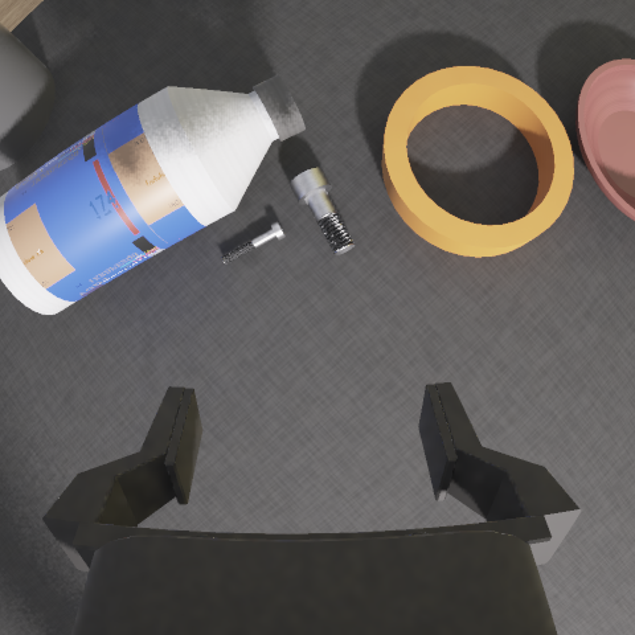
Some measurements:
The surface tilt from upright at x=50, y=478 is 90°.
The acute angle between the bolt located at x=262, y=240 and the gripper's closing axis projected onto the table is 27°.
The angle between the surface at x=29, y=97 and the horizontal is 88°.
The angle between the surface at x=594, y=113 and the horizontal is 37°.
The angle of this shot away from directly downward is 6°.
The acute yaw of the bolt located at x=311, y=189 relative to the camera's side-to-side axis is 63°.
